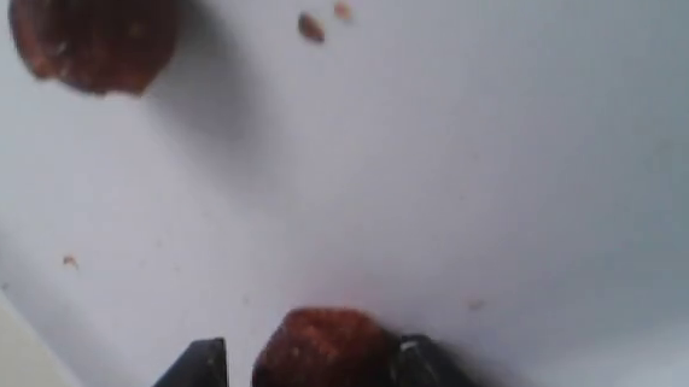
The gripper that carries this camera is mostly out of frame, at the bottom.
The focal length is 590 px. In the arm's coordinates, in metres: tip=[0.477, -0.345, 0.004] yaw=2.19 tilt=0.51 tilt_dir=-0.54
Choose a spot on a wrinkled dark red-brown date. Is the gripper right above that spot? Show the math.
Wrinkled dark red-brown date: pixel (323, 377)
Where the gripper would land: (311, 382)
Error right in the image ≈ 0.003 m
Error up in the image ≈ 0.002 m
Image right, in the arm's axes = (cos(yaw), sin(yaw)) = (cos(2.19), sin(2.19)) = (-0.580, 0.814)
Image up, in the arm's axes = (-sin(yaw), cos(yaw)) = (-0.814, -0.580)
Move = error right · image right + error up · image up = 0.003 · (-0.580, 0.814) + 0.002 · (-0.814, -0.580) = (-0.003, 0.001) m
Target = tip + move = (0.477, -0.345) + (-0.003, 0.001) = (0.474, -0.344) m
Length of the move = √((-0.003)² + 0.001²) = 0.003 m
Lined up (within 0.02 m)? 0.003 < 0.02, so yes
